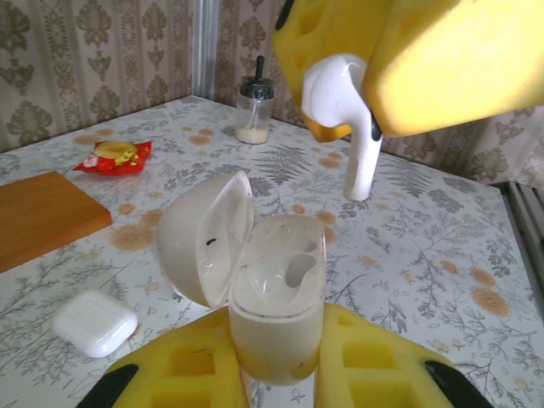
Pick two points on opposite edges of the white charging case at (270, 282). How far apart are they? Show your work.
Actual span ≈ 4.4 cm
Opposite edges: (191, 189), (320, 341)
Span in the image = √((320 − 191)² + (341 − 189)²) = 199 px
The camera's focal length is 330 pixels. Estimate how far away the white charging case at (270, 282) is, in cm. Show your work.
Depth = focal length × actual span ÷ span in the image = 330 × 4.4 ÷ 199 = 7.3 cm
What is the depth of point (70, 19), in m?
0.505
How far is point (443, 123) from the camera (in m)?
0.065
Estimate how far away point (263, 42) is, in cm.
74.5
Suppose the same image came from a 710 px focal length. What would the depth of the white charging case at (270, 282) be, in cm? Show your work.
Depth = focal length × actual span ÷ span in the image = 710 × 4.4 ÷ 199 = 15.7 cm
